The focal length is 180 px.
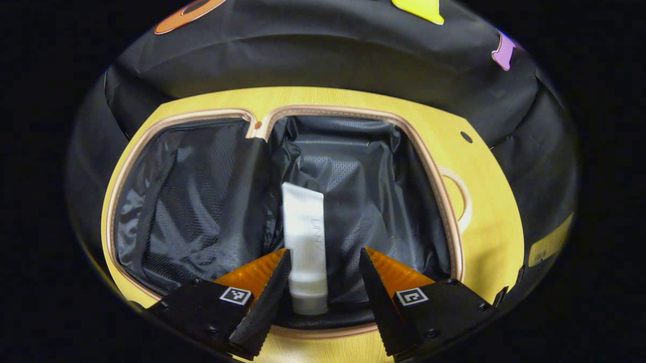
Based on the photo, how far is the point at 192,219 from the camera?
14.0 centimetres

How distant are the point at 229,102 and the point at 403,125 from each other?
14.89 inches

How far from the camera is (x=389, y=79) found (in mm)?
343

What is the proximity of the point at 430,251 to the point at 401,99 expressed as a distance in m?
0.465

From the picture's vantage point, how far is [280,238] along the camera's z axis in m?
0.168

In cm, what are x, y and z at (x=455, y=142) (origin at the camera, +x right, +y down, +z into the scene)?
(36.5, -12.5, 35.6)

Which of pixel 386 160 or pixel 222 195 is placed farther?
pixel 386 160

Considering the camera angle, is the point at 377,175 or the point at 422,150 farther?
the point at 377,175

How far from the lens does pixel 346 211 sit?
0.204 m

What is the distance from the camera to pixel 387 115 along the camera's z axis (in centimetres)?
23.4

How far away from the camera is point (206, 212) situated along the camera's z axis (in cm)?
14.6

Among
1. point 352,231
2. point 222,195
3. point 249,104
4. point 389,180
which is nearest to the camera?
point 222,195

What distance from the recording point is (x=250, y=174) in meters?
0.150

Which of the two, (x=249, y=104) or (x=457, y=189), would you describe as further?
(x=249, y=104)

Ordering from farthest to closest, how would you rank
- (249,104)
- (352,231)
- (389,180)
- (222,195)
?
(249,104) → (389,180) → (352,231) → (222,195)

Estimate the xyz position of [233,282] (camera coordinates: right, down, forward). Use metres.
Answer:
(-0.055, 0.069, 0.075)

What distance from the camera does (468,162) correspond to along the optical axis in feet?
1.059

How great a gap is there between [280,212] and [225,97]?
1.202 feet

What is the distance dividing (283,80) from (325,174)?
310 mm

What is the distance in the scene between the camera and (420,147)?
20.1cm

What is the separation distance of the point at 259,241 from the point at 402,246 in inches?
6.58

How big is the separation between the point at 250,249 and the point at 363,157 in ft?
0.697

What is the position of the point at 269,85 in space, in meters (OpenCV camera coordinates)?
(-0.138, -0.275, 0.351)
